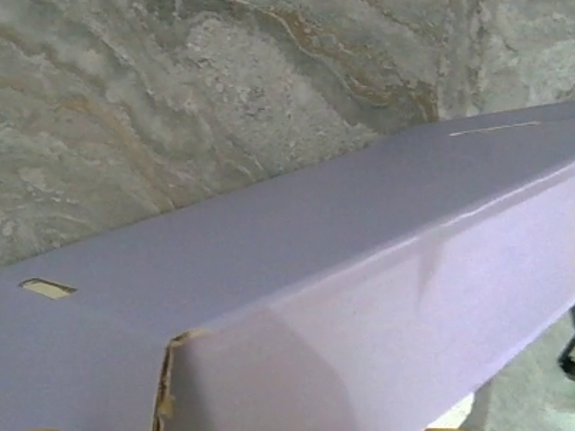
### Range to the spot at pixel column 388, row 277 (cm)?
10.2

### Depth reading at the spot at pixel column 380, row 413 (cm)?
9.9

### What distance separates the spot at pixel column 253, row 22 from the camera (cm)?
26.7

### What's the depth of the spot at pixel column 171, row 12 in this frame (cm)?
24.1

